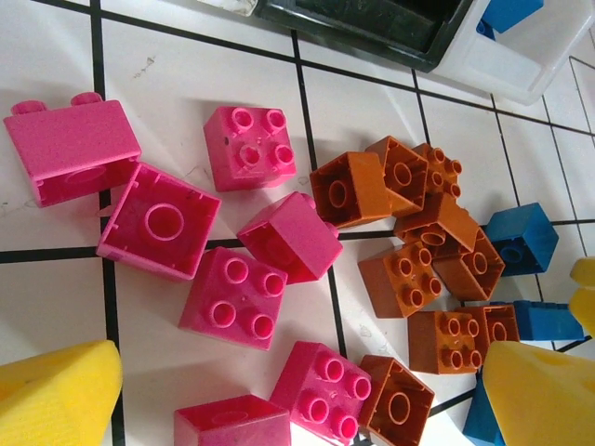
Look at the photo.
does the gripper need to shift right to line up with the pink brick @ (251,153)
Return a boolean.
false
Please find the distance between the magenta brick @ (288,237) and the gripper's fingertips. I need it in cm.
5.5 cm
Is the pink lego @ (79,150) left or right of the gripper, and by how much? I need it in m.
0.066 m left
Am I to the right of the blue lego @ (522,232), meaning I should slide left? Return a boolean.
false
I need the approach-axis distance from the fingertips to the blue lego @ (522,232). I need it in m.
0.136 m
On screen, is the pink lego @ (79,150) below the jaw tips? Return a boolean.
false
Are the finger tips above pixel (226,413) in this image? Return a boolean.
true
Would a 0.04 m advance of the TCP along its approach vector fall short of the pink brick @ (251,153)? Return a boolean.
true
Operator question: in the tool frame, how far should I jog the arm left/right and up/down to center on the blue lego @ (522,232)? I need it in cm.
14.1 cm right, 3.4 cm down
